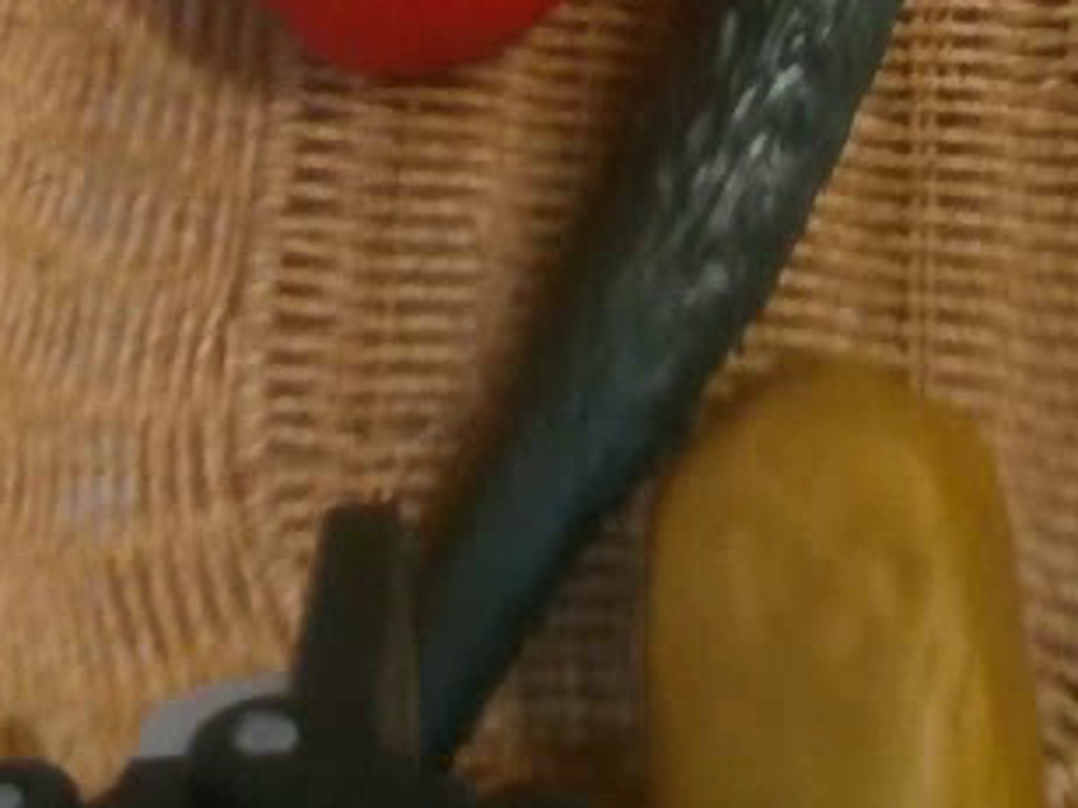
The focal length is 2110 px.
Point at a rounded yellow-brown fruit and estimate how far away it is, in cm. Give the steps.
Position in the image: (838, 652)
Edge pixels: (648, 651), (1017, 607)
Apparent span = √((1017 − 648)² + (651 − 607)²) = 372 px
Physical span ≈ 5.2 cm
Depth = focal length × physical span / apparent span = 2110 × 5.2 / 372 = 29.5 cm
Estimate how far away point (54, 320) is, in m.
0.347
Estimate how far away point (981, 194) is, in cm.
36.7
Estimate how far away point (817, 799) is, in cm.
27.8
